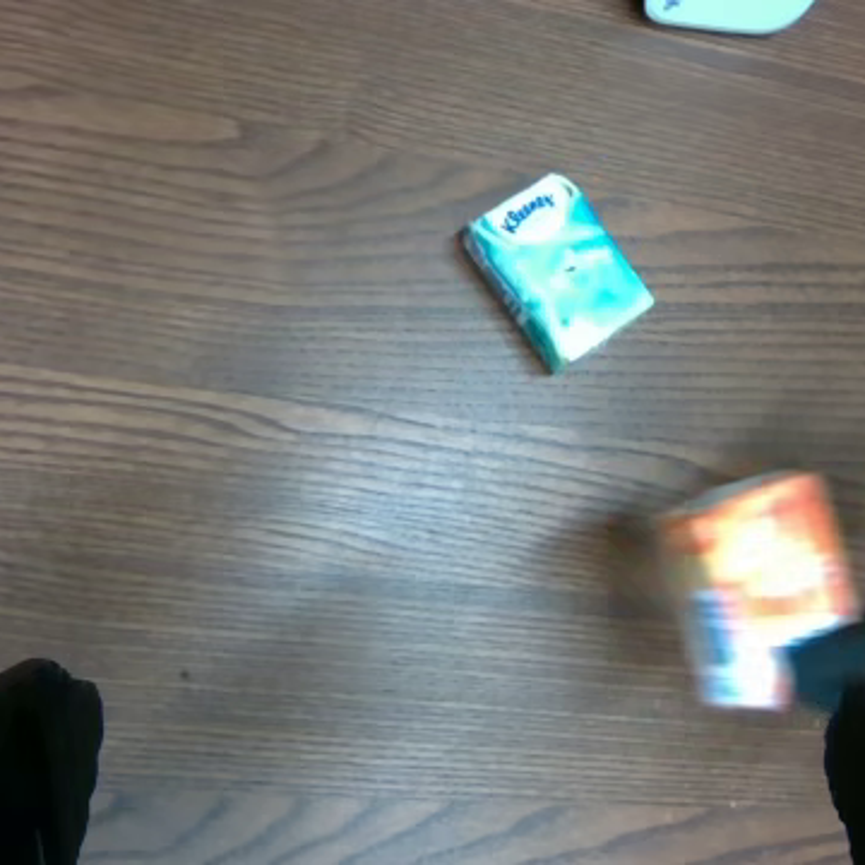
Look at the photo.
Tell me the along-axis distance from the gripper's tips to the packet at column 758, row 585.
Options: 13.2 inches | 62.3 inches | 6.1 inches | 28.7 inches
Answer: 6.1 inches
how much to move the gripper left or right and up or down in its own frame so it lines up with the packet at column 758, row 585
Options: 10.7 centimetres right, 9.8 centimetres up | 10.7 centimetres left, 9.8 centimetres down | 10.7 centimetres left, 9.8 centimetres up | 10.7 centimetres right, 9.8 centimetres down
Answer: 10.7 centimetres right, 9.8 centimetres down
